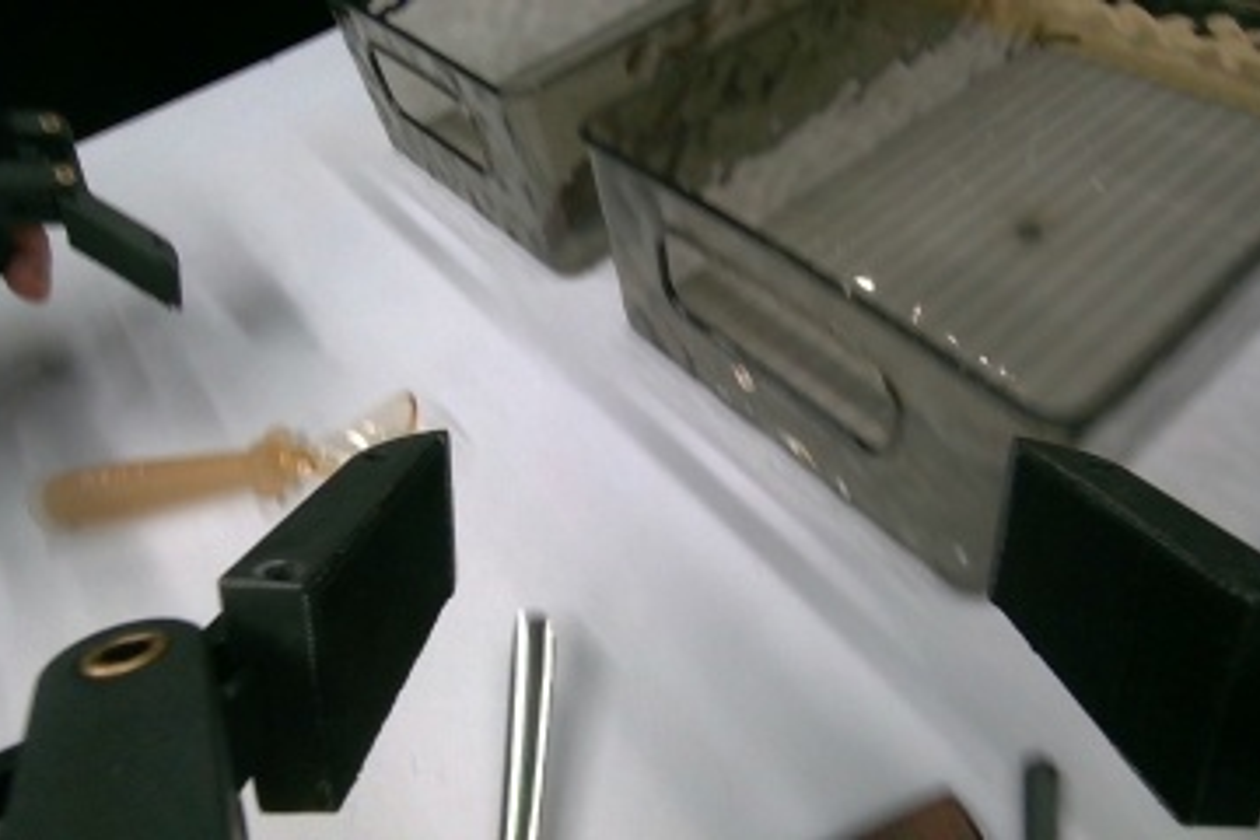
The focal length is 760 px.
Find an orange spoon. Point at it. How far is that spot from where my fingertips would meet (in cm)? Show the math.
Where the fingertips would meet: at (707, 464), depth ≈ 11.2 cm
Orange spoon: at (204, 477), depth ≈ 24.3 cm
Forward = object depth - fingertip depth = 24.3 - 11.2 = 13.1 cm
Right of the fingertips ≈ -15.1 cm
Down from the fingertips ≈ 1.2 cm
Straight-line distance = sqrt(forward^2 + right^2 + down^2) = sqrt(13.1^2 + (-15.1)^2 + 1.2^2) = 20.0 cm
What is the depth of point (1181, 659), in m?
0.07
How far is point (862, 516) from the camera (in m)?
0.21
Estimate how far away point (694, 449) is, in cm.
23.3
